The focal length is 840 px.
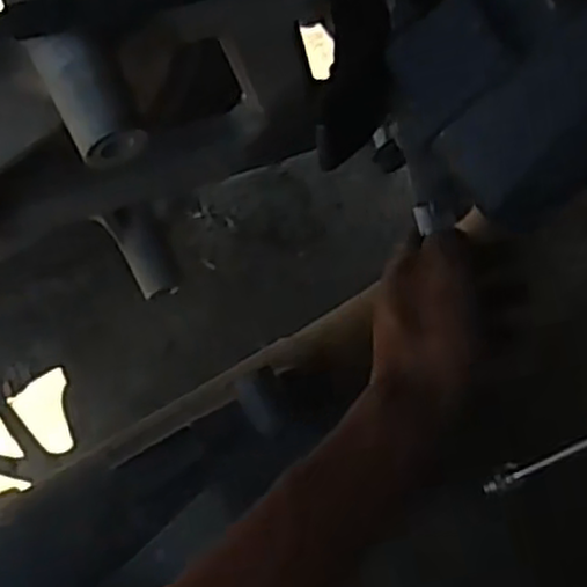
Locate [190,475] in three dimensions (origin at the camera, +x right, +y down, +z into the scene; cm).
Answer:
(-5.8, 10.3, 46.7)

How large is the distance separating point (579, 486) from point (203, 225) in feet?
1.177

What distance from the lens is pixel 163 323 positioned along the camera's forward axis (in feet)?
2.160

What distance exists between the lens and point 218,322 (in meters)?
0.672

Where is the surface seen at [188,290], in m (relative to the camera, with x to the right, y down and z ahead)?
(-0.086, -0.002, 0.680)

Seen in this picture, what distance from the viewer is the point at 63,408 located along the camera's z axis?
0.633 meters

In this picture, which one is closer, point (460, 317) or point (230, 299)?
point (460, 317)

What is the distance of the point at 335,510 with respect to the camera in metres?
0.342

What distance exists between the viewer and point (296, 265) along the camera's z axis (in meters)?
0.699

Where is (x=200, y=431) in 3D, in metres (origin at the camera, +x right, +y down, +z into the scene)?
(-0.053, 0.078, 0.470)

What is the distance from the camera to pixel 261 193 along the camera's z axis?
2.289 feet

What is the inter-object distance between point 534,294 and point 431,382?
34.5cm

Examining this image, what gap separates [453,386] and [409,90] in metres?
0.129

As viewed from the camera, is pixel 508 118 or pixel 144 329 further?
pixel 144 329

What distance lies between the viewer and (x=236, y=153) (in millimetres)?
457

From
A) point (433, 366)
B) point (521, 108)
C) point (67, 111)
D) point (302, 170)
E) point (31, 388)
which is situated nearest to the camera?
point (67, 111)

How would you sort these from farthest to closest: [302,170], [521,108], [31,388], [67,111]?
1. [302,170]
2. [31,388]
3. [521,108]
4. [67,111]

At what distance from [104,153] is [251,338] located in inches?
15.50

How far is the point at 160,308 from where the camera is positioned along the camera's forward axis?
65.9 centimetres

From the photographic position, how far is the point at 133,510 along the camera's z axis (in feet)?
1.517

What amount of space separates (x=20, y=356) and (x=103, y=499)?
0.218m

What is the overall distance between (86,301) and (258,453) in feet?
0.788

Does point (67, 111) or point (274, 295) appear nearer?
point (67, 111)
